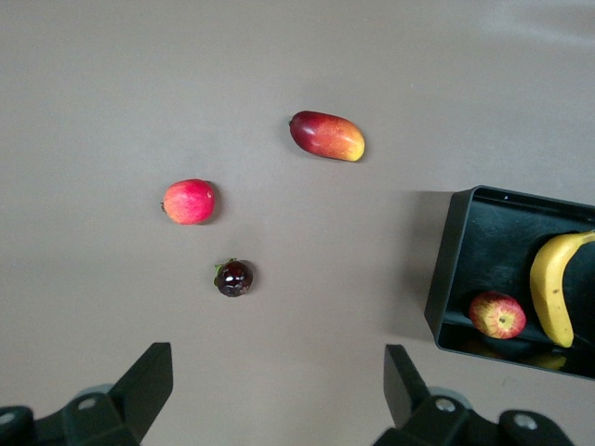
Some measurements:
[request] In the robot's view, is the whole plain red fruit @ (189, 200) narrower than 3 centimetres?
[A] Yes [B] No
[reply] [B] No
[request] State which way the banana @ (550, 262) must move sideways for it to be horizontally centred in the photo.
[A] right [B] left
[reply] [B] left
[request] In the image, to move the apple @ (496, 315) to the box @ (496, 228), is the direction down or up?
[A] down [B] up
[reply] [B] up
[request] To reach the box @ (496, 228), does the whole plain red fruit @ (189, 200) need to go left or right, judging by the image?
[A] right [B] left
[reply] [A] right
[request] Tell me whether the apple needs to go down or up in the image to reach the whole plain red fruit @ (189, 200).
[A] down [B] up
[reply] [B] up
[request] Looking at this image, is the whole plain red fruit @ (189, 200) placed to the right or the left of the apple?
[A] left [B] right
[reply] [A] left
